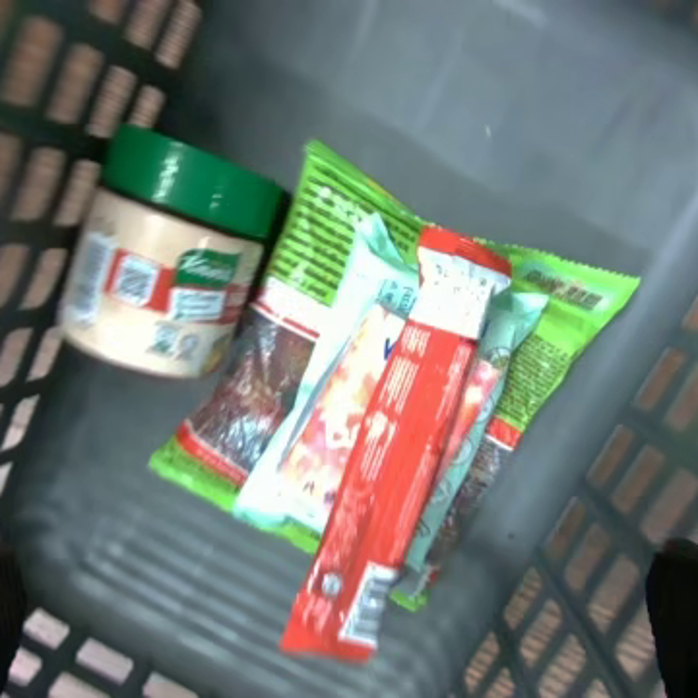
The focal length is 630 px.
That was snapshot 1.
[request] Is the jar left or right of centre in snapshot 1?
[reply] Left
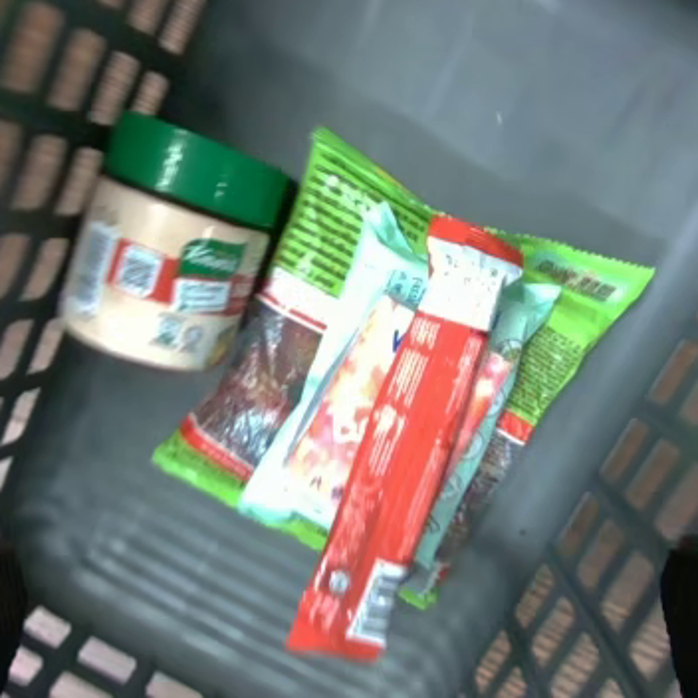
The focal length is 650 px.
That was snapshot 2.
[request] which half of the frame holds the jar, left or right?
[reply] Left
